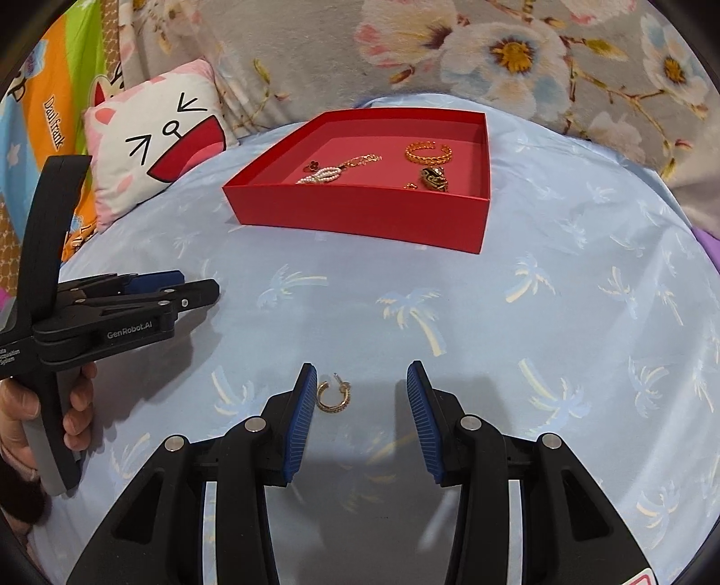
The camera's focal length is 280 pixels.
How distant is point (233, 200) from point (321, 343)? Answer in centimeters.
18.5 centimeters

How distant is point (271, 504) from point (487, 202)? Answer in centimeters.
21.1 centimeters

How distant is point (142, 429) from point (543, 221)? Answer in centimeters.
36.7 centimeters

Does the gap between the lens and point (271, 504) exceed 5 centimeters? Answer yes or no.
yes

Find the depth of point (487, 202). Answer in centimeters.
16.1 centimeters

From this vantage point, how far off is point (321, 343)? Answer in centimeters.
15.9 centimeters

